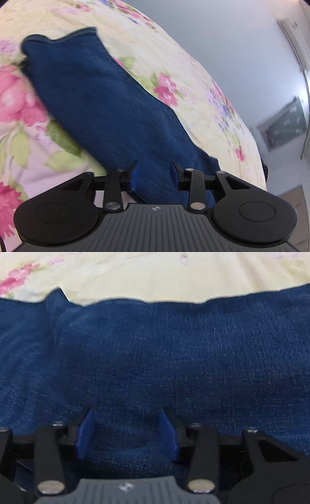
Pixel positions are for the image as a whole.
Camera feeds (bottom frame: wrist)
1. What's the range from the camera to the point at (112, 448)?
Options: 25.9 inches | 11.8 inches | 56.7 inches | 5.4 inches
5.4 inches
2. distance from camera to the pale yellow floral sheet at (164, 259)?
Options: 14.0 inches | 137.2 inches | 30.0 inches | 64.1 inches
14.0 inches
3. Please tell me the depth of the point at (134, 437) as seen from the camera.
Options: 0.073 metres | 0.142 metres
0.142 metres
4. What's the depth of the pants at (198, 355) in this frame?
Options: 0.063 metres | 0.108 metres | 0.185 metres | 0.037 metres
0.185 metres
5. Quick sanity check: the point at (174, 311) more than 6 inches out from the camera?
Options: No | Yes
Yes
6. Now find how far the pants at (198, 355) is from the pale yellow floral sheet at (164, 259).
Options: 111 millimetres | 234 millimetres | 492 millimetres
234 millimetres
